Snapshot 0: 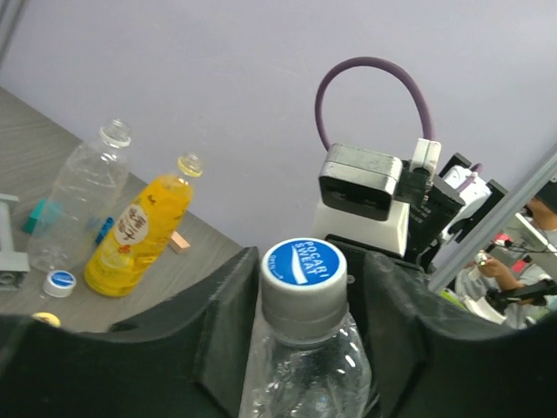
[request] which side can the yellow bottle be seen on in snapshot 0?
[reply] Left
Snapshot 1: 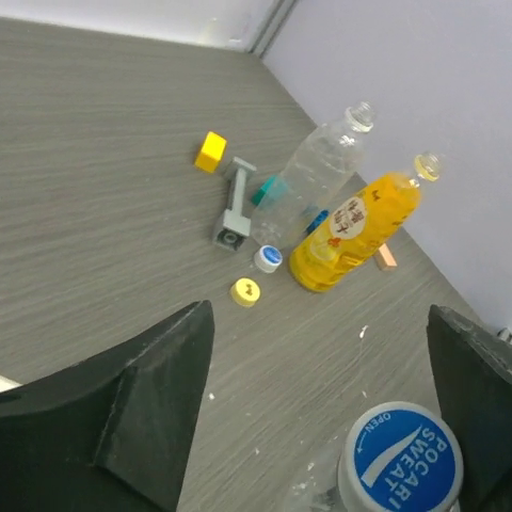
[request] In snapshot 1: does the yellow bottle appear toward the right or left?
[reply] Right
